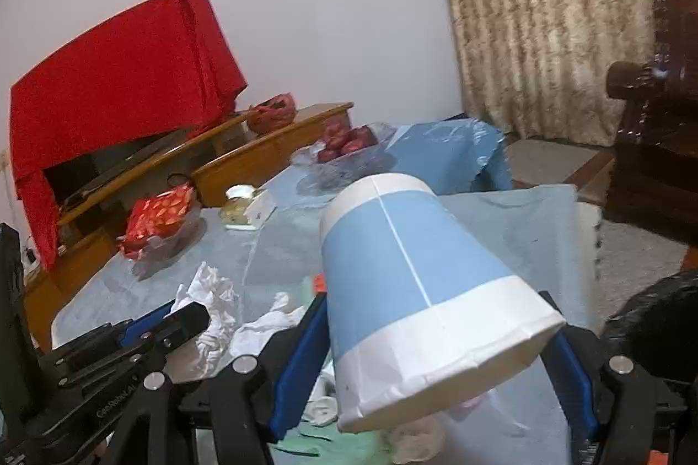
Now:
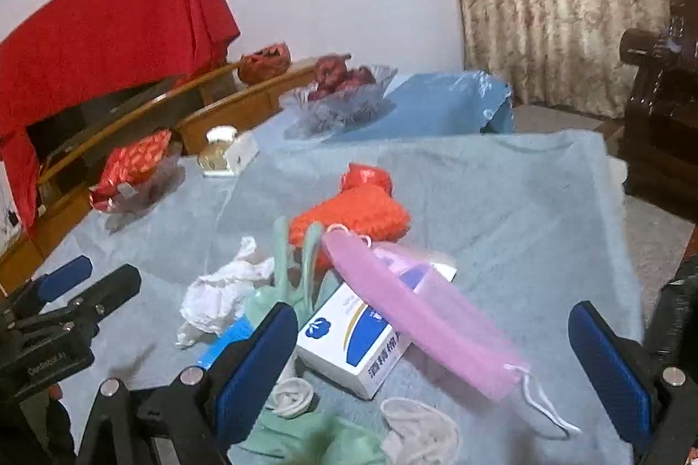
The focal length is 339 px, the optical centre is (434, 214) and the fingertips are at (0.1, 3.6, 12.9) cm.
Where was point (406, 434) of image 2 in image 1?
[404, 431]
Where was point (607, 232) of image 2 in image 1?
[563, 279]
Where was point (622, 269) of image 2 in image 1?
[574, 309]
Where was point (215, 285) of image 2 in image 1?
[257, 330]
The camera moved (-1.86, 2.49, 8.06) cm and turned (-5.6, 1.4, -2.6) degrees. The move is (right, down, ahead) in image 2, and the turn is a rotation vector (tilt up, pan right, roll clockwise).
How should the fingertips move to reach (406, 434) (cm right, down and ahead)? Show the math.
Match in image 1: (404, 431)
Lens distortion: too large to triangulate
Depth ~ 14.6 cm
Right of the camera ~ -1.4 cm
Down from the camera ~ 11.3 cm
From the fingertips = (right, down, depth) - fingertips = (-1.4, 11.3, 14.6) - (0.1, 3.6, 12.9) = (-1.5, 7.7, 1.7) cm
Would the fingertips close on that exact spot? no
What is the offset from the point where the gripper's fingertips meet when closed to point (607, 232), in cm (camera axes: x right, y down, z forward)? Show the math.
Match in image 1: (563, 279)
Lens distortion: too large to triangulate
Depth ~ 24.9 cm
Right of the camera ~ 14.0 cm
Down from the camera ~ 1.5 cm
From the fingertips = (right, down, depth) - fingertips = (14.0, 1.5, 24.9) - (0.1, 3.6, 12.9) = (13.9, -2.1, 12.0) cm
Would the fingertips close on that exact spot? no
